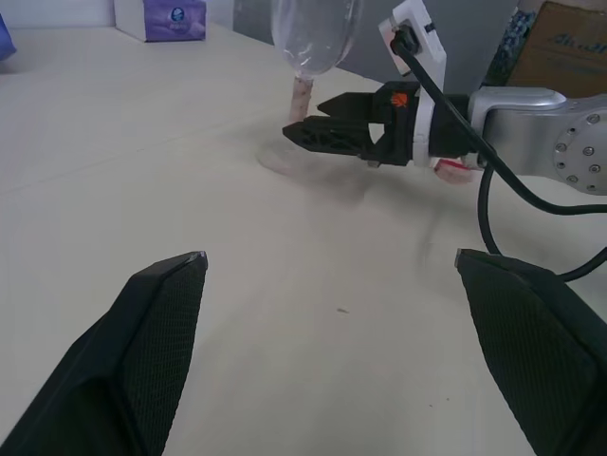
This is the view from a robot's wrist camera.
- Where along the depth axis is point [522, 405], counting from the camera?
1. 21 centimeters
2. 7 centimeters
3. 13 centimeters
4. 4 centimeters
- 2
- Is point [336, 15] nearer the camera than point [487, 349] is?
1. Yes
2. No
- 2
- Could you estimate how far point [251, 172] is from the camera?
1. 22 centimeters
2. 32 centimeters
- 2
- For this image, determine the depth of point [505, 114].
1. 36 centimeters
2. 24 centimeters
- 2
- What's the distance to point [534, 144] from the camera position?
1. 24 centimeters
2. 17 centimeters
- 1
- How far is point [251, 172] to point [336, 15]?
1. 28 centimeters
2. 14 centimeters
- 2
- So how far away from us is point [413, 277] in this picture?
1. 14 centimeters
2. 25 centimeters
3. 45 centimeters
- 2
